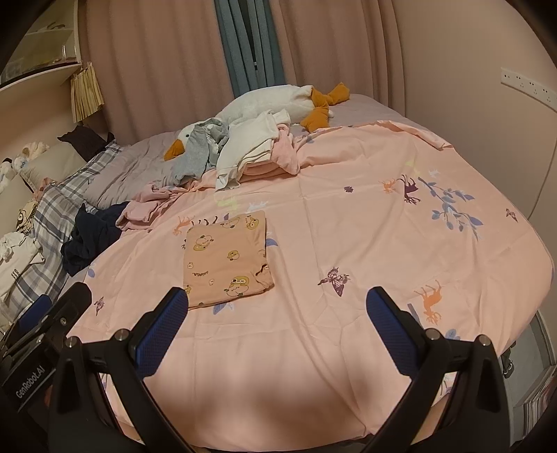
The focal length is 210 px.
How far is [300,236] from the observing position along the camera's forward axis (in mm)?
460

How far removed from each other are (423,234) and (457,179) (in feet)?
1.10

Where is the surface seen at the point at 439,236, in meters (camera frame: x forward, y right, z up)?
(0.380, 0.359, -0.021)

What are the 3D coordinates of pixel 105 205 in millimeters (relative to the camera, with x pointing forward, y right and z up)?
(729, -791, 99)

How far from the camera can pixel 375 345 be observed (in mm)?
257

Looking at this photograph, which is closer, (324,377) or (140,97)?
(324,377)

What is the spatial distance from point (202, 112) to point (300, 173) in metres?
1.08

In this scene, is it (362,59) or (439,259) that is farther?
(362,59)

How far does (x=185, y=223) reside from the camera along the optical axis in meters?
0.59

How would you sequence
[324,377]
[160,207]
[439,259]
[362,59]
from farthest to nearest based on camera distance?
[362,59]
[160,207]
[439,259]
[324,377]

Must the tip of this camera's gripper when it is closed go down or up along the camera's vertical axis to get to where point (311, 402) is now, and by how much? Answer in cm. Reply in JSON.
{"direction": "down", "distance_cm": 19.7}

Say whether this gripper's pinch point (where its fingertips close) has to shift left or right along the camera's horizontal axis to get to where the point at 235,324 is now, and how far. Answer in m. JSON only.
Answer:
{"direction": "left", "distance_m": 0.076}

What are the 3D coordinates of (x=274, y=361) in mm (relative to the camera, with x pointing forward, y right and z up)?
(269, -8, -197)

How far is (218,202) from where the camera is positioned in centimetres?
62.9

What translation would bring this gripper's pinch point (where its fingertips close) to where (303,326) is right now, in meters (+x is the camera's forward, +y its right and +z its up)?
(0.180, 0.036, -0.119)

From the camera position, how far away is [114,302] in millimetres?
390

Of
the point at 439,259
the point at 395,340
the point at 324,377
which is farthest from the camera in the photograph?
the point at 439,259

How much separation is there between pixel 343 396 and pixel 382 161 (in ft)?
2.15

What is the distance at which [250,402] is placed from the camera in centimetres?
22.2

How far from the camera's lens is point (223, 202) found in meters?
0.62

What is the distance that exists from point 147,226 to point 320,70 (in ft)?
4.48

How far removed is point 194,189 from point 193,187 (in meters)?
0.01

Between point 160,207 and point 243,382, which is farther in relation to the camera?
point 160,207

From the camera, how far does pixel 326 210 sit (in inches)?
20.09

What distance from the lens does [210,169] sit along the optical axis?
2.367 feet

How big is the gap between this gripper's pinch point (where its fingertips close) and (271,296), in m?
0.25

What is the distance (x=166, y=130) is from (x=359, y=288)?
161.0 centimetres
